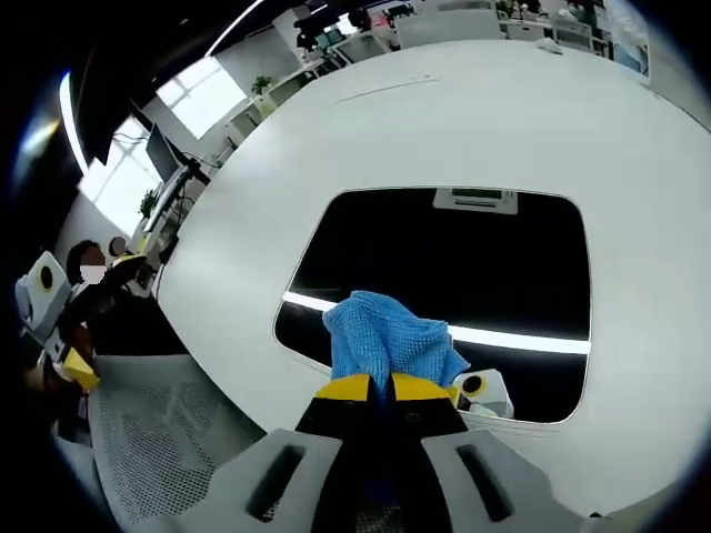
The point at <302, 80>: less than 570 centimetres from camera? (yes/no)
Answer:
yes
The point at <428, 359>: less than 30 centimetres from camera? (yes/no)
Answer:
yes
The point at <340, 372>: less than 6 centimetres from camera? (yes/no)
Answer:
no
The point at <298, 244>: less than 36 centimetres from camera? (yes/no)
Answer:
yes
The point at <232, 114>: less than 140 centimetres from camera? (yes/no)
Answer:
no
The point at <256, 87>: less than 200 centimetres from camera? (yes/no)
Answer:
no
